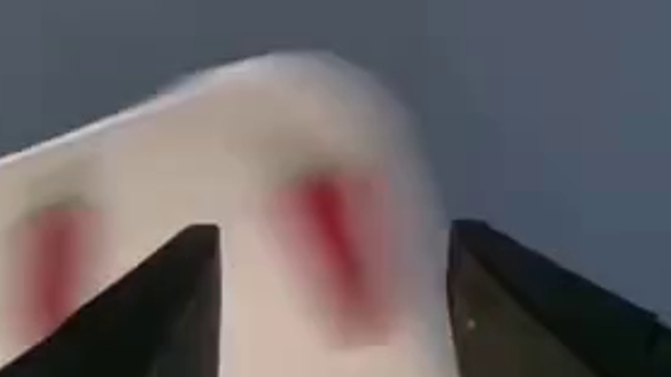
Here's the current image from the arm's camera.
* **viewer distance to the spot at pixel (x=546, y=240):** 0.24 m.
* **depth of the spot at pixel (x=430, y=240):** 0.24 m.
* **distance from camera to the spot at pixel (x=566, y=143):** 0.24 m.
* **measured depth of the spot at pixel (x=561, y=35):** 0.23 m.
* **distance the spot at pixel (x=570, y=199) to the spot at pixel (x=430, y=240):** 0.04 m.
* **the spot at pixel (x=570, y=199) z distance from camera:** 0.24 m.
* **distance camera to the spot at pixel (x=302, y=262):** 0.24 m.
* **depth to the spot at pixel (x=37, y=80):** 0.23 m.
